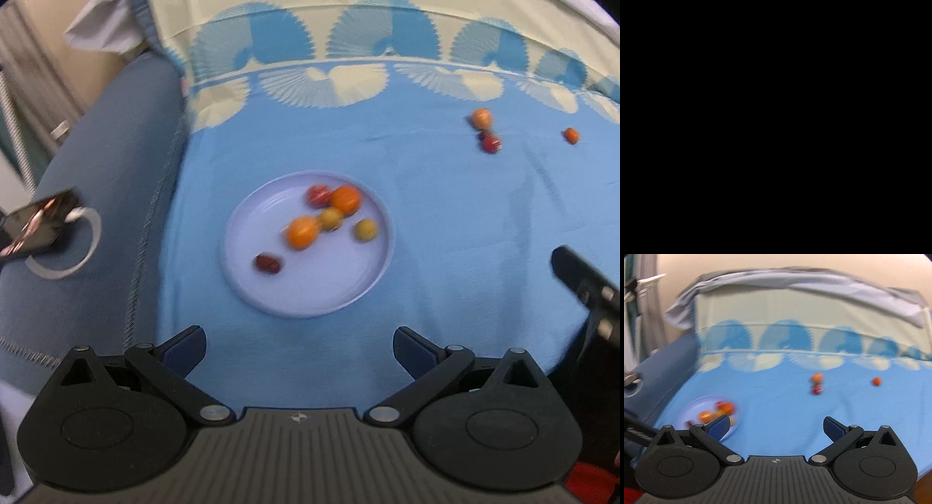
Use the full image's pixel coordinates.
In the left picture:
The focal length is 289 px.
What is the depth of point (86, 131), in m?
0.321
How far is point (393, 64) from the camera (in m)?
0.517
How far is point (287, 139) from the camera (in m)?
0.456
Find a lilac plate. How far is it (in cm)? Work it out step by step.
Position in the image: (271, 298)
Opposite edges: (230, 282), (384, 205)
Apparent span = sqrt((384 - 230)**2 + (282 - 205)**2) = 172 px
Physical span ~ 20.1 cm
Distance from the camera = focal length * physical span / apparent span = 289 * 20.1 / 172 = 33.8 cm
